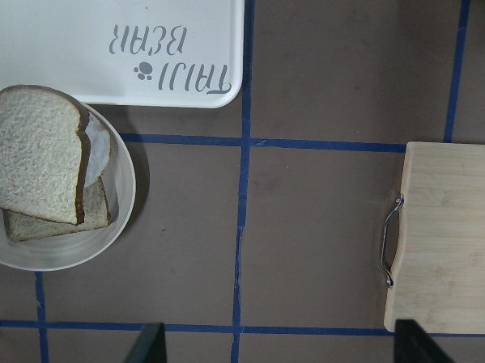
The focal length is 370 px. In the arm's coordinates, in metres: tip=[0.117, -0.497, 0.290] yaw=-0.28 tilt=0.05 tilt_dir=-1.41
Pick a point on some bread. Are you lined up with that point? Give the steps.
Bread: pixel (40, 145)
Spot straight below the gripper: (254, 207)
Error right in the image: about -0.203 m
Error up in the image: about 0.079 m
Image right, in the arm's axes = (cos(yaw), sin(yaw)) = (cos(-0.28), sin(-0.28)) = (0.961, -0.276)
Image up, in the arm's axes = (-sin(yaw), cos(yaw)) = (0.276, 0.961)
Move = error right * image right + error up * image up = -0.203 * (0.961, -0.276) + 0.079 * (0.276, 0.961) = (-0.173, 0.132) m
New position = tip + move = (0.117, -0.497) + (-0.173, 0.132) = (-0.056, -0.365) m
Distance to move = sqrt((-0.173)^2 + 0.132^2) = 0.218 m
Lined up (within 0.02 m)? 0.218 >= 0.02, so no
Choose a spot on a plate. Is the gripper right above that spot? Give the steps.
Plate: pixel (59, 252)
Spot straight below the gripper: (254, 207)
Error right in the image: about -0.231 m
Error up in the image: about -0.047 m
Image right, in the arm's axes = (cos(yaw), sin(yaw)) = (cos(-0.28), sin(-0.28)) = (0.961, -0.276)
Image up, in the arm's axes = (-sin(yaw), cos(yaw)) = (0.276, 0.961)
Move = error right * image right + error up * image up = -0.231 * (0.961, -0.276) + (-0.047) * (0.276, 0.961) = (-0.235, 0.019) m
New position = tip + move = (0.117, -0.497) + (-0.235, 0.019) = (-0.118, -0.478) m
Distance to move = sqrt((-0.235)^2 + 0.019^2) = 0.236 m
Lined up (within 0.02 m)? 0.236 >= 0.02, so no
